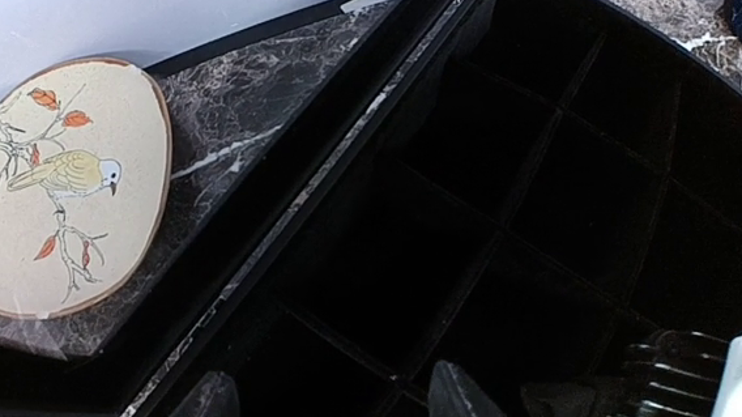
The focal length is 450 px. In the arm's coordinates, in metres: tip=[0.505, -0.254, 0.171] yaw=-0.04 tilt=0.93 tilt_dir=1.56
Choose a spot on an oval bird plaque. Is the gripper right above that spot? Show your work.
Oval bird plaque: pixel (63, 179)
Spot straight below the gripper: (342, 384)
Error right in the picture ≈ -0.195 m
Error up in the picture ≈ 0.124 m
Picture right, in the arm's axes = (cos(yaw), sin(yaw)) = (cos(-0.04), sin(-0.04)) = (0.999, -0.040)
Picture up, in the arm's axes = (-sin(yaw), cos(yaw)) = (0.040, 0.999)
Move = error right × picture right + error up × picture up = -0.195 × (0.999, -0.040) + 0.124 × (0.040, 0.999) = (-0.190, 0.132) m
Goal = tip + move = (0.505, -0.254) + (-0.190, 0.132) = (0.315, -0.122) m
Length of the move = √((-0.190)² + 0.132²) = 0.231 m
Lined up (within 0.02 m)? 0.231 ≥ 0.02, so no
